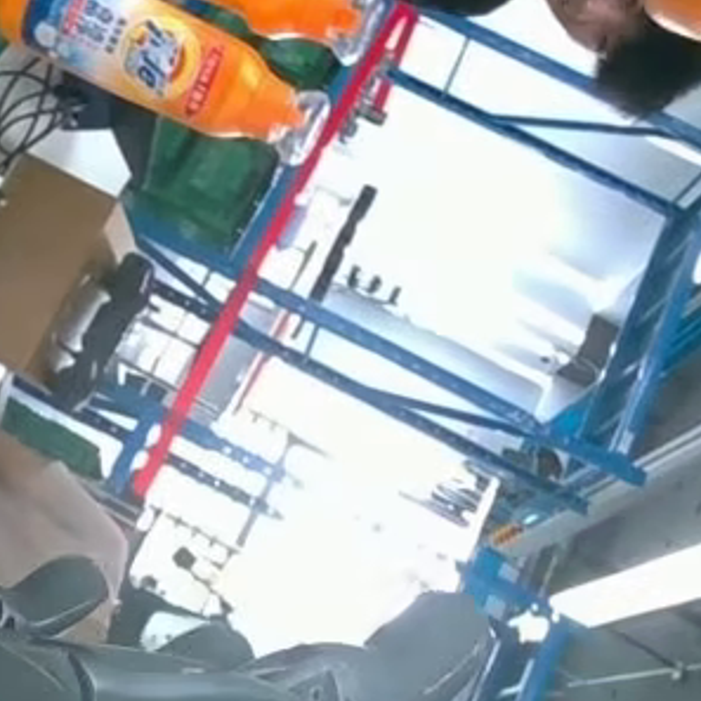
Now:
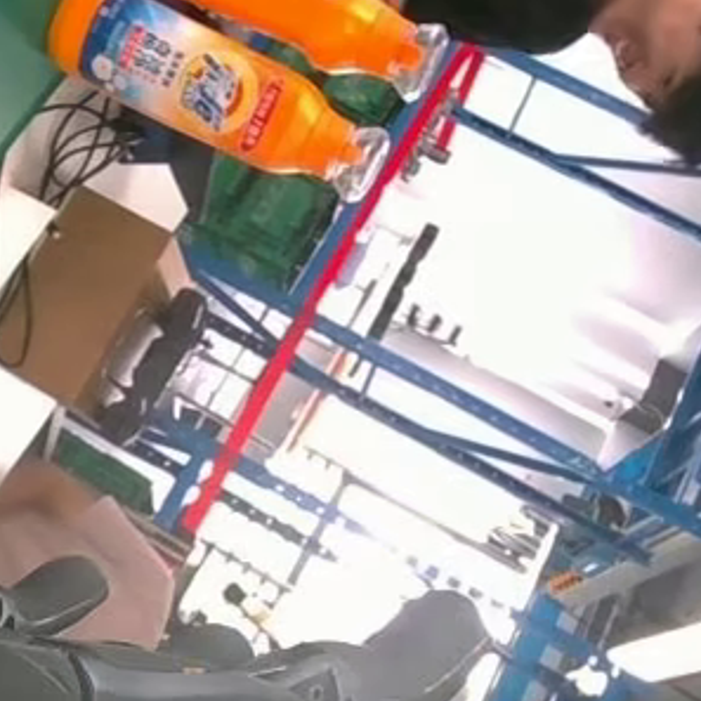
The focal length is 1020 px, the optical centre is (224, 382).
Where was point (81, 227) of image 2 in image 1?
[27, 194]
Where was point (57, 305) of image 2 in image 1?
[5, 272]
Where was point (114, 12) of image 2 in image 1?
out of view
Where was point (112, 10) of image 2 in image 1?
out of view
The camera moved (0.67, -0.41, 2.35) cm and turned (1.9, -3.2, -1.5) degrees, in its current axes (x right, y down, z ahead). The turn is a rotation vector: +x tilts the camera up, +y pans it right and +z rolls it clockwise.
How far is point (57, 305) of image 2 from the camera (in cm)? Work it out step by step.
Same point in image 1: (5, 272)
Lens distortion: small
Without the rotation = (5, 272) rotated by (-1.9, 3.2, 1.5) degrees = (67, 302)
Disparity in x = 67 - 57 = 10 px
Pixels from centre = 67 - 224 = -157 px
Depth = (focal length × move right - pixels from centre × move ahead) / disparity = (1020 × 0.67 - (-157) × 2.35) / 10 = (683.4 - (-368.95)) / 10 = 1052.35 / 10 = 105.2 cm
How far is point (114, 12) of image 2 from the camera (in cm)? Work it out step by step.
Same point in image 1: out of view, so can't triangulate
Depth by eye ≈ 81.4 cm
